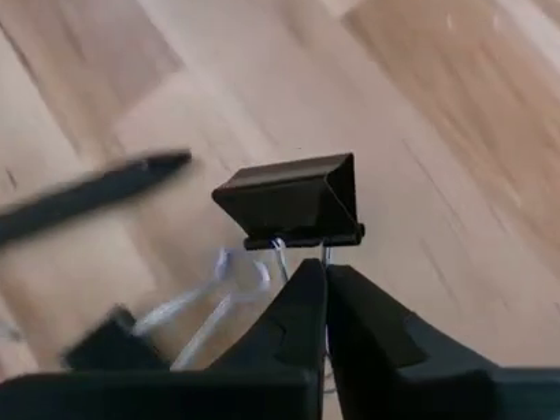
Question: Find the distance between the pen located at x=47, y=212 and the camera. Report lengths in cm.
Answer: 13.0 centimeters

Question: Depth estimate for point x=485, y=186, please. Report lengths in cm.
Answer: 11.5 centimeters

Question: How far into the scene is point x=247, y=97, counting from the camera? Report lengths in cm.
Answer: 13.2 centimeters

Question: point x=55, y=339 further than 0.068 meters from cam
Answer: yes

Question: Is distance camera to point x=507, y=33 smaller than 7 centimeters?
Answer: no

